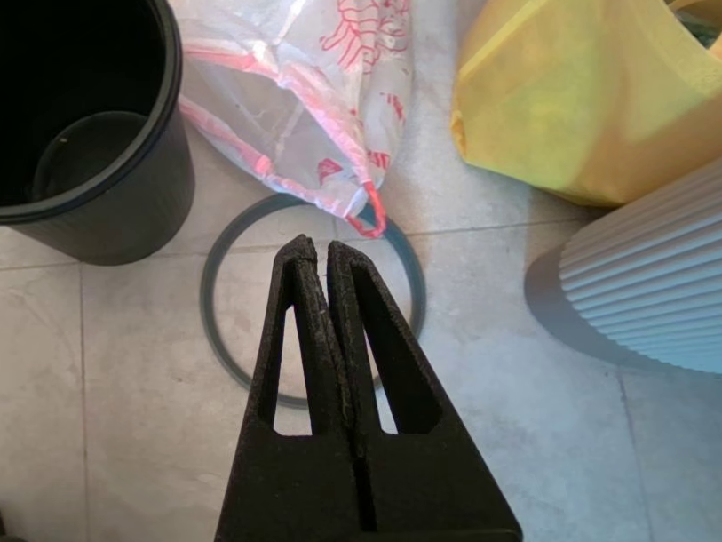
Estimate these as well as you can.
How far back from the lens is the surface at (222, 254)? 65.6 cm, roughly.
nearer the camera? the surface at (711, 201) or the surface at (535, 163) The surface at (711, 201).
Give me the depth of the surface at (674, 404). Somewhere near 69.8 cm.
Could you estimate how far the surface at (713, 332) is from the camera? About 47.5 cm from the camera.
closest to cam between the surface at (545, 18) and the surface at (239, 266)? Looks like the surface at (545, 18).
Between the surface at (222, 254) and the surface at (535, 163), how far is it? About 35.4 cm.
